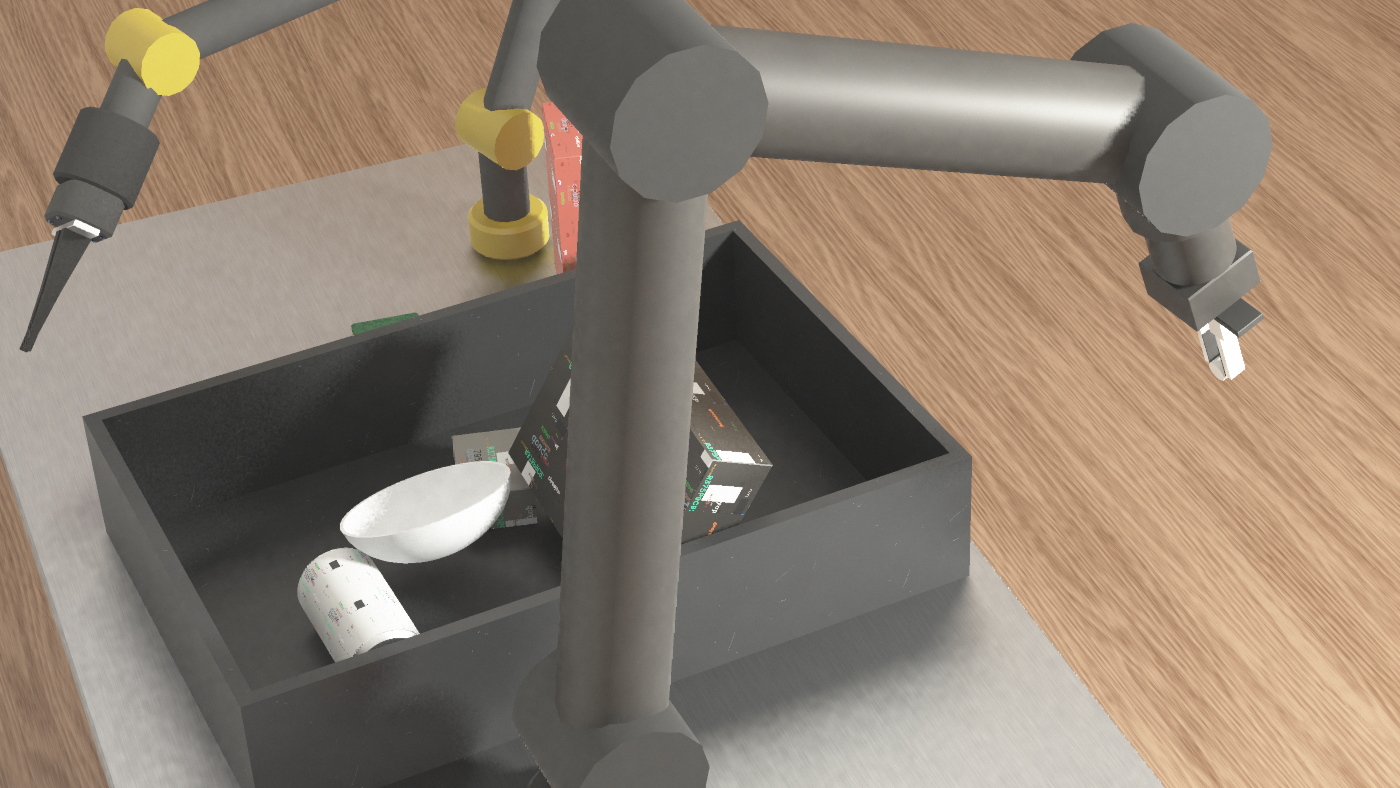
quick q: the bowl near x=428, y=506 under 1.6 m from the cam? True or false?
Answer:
false
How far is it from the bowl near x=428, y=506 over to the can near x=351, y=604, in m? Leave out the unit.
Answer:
0.16
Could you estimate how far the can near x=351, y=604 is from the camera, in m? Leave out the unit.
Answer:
2.13
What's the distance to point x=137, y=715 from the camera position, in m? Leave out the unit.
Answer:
2.13
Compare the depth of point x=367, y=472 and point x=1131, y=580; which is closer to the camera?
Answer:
point x=367, y=472
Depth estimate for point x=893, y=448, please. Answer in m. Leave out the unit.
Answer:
2.26
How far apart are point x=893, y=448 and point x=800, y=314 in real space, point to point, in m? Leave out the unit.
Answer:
0.16
